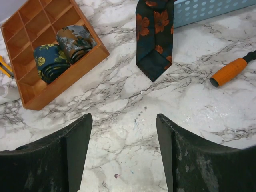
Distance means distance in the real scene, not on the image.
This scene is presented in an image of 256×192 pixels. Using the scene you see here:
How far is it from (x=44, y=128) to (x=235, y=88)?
0.459 m

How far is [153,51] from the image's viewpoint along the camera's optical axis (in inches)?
13.03

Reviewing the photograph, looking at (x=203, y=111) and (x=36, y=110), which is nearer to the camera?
(x=203, y=111)

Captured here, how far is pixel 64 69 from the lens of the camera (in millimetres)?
385

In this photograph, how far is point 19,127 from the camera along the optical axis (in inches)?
18.02

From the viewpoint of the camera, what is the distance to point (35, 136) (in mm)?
428

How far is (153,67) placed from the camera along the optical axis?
0.341 m

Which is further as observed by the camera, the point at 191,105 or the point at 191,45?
the point at 191,45

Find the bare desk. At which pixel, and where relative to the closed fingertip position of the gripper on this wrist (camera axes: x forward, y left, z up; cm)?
(120, 96), offset (21.8, 1.5, 2.2)

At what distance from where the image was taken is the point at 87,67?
0.401 metres

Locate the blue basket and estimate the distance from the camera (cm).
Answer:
(208, 12), 31.5 cm

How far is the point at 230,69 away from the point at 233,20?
120 millimetres

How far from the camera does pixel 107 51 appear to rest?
0.391 meters

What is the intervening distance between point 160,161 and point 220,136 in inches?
4.71

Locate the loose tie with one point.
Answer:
[154,36]

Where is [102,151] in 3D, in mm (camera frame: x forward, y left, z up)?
(350, 59, -121)

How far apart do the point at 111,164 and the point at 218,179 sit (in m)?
0.316

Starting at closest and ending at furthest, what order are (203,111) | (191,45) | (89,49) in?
(203,111), (191,45), (89,49)

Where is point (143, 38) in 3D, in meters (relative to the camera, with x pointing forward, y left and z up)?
(0.319, -0.028, 0.119)

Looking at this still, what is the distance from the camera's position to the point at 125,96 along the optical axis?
362 millimetres
